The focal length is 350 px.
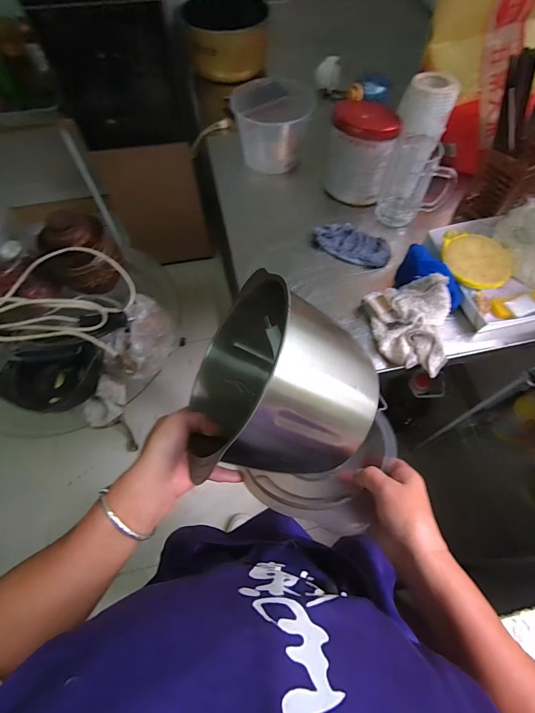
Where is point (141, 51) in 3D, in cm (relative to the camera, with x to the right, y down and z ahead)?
(-38.2, -92.3, 104.7)

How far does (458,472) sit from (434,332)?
66.1cm

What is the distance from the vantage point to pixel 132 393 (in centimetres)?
82.8

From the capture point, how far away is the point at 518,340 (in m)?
0.572

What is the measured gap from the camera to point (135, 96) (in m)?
1.116

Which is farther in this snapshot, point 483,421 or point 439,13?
point 483,421

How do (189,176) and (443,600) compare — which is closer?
(443,600)

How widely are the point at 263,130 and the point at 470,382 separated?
3.447 feet

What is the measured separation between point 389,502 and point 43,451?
130.4 cm

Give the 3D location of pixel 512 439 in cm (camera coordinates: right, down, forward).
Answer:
(64.7, 21.9, 91.2)

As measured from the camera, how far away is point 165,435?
1.072 ft

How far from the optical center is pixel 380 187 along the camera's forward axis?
690 millimetres

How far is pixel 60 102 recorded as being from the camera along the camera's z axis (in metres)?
1.008

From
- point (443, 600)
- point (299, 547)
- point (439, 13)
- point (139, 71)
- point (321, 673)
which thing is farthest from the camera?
point (139, 71)

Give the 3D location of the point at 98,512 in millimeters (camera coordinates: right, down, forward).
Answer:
(-145, 133, 296)

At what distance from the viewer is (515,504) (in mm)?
849

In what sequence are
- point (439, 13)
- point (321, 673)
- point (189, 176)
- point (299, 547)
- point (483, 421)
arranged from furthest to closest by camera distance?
point (189, 176), point (483, 421), point (439, 13), point (299, 547), point (321, 673)

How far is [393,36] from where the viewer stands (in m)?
1.238

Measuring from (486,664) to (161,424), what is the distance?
1.051ft

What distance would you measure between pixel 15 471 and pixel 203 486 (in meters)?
0.647

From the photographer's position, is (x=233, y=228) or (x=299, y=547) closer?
(x=299, y=547)

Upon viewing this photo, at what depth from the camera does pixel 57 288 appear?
0.892 metres

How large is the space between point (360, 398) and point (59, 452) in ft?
4.252
